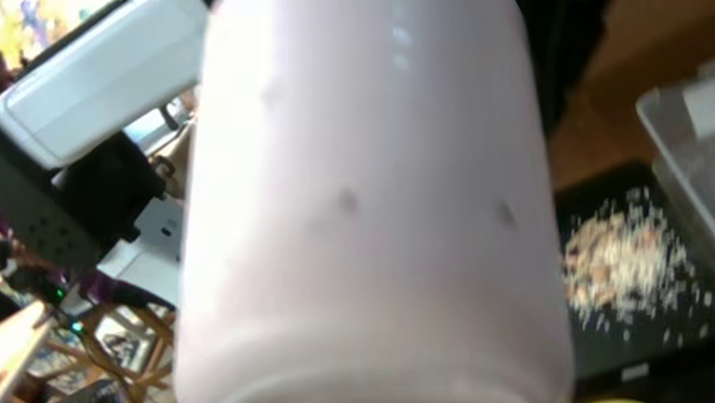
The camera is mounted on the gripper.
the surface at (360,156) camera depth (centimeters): 7.8
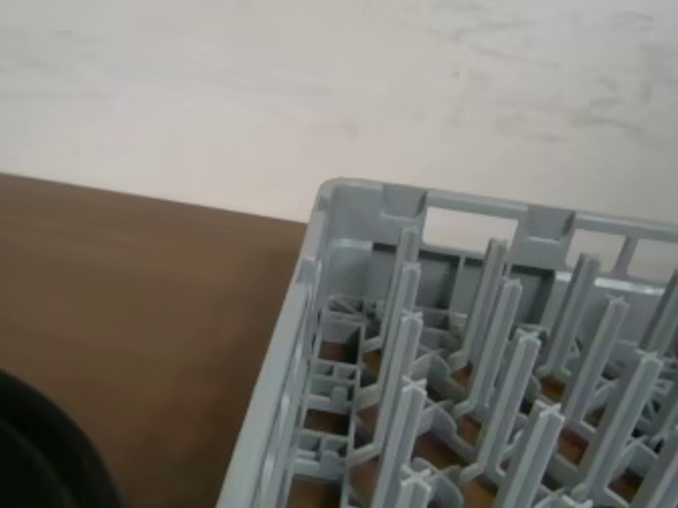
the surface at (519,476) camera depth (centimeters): 27.8
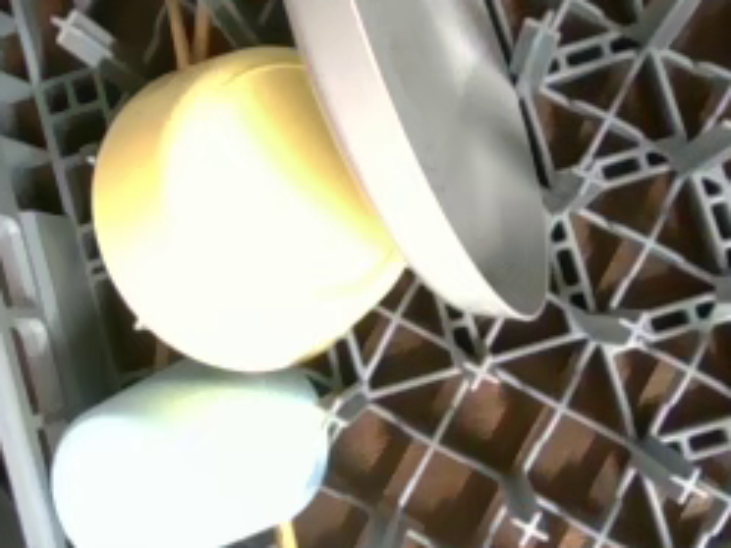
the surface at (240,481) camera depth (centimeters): 33.1
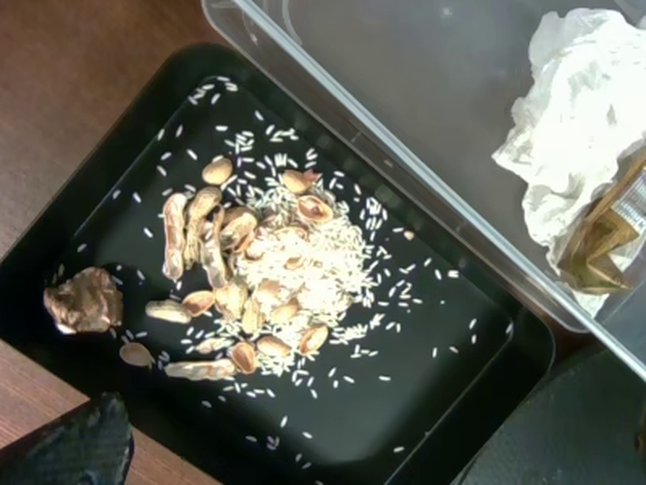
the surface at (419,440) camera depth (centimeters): 34.7
